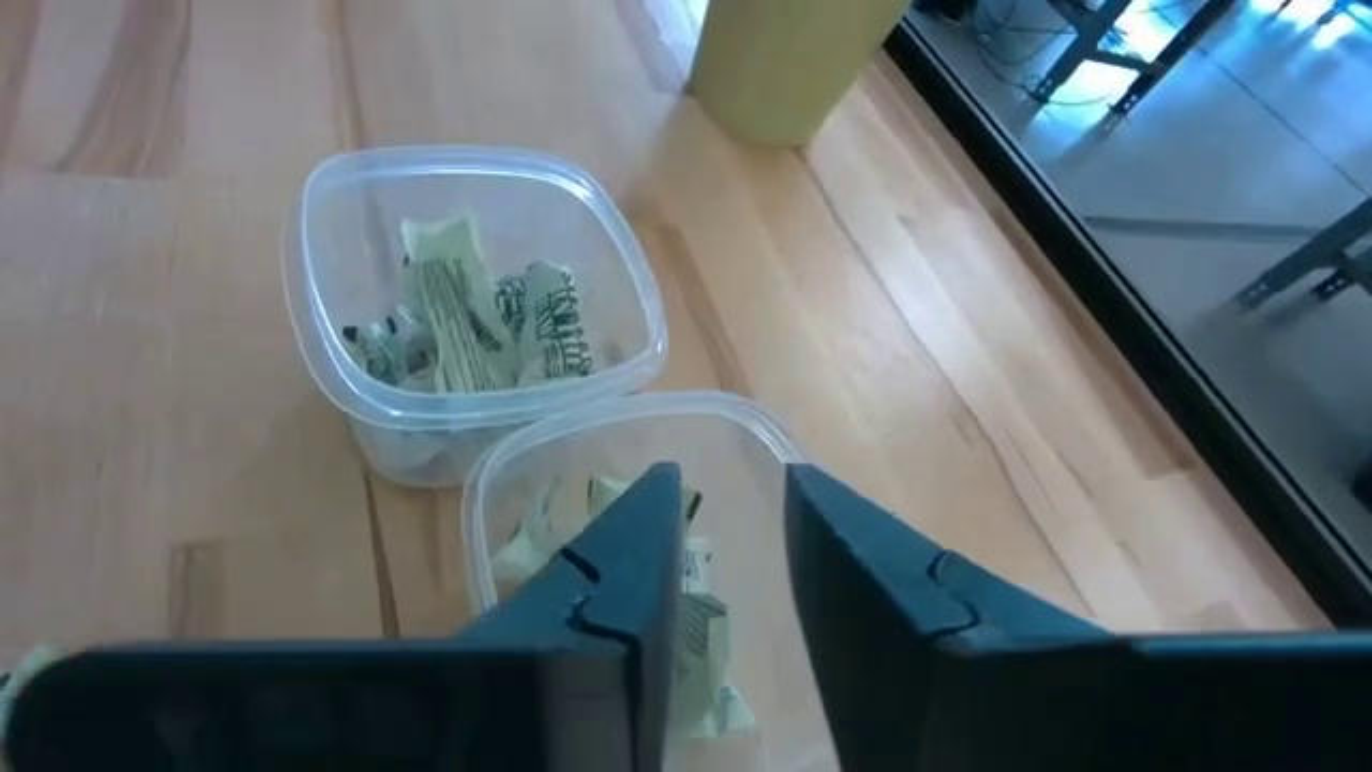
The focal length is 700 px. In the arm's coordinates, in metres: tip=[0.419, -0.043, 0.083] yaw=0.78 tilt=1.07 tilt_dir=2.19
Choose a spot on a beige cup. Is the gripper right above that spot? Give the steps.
Beige cup: pixel (783, 54)
Where the gripper would land: (616, 677)
Gap right in the image ≈ 0.050 m
Gap up in the image ≈ 0.264 m
Image right, in the arm's axes = (cos(yaw), sin(yaw)) = (cos(0.78), sin(0.78)) = (0.711, 0.703)
Image up, in the arm's axes = (-sin(yaw), cos(yaw)) = (-0.703, 0.711)
Move = gap right · image right + gap up · image up = 0.050 · (0.711, 0.703) + 0.264 · (-0.703, 0.711) = (-0.150, 0.223) m
Goal = tip + move = (0.419, -0.043) + (-0.150, 0.223) = (0.269, 0.180) m
Length of the move = √((-0.150)² + 0.223²) = 0.269 m
Lined up (within 0.02 m)? 0.269 ≥ 0.02, so no
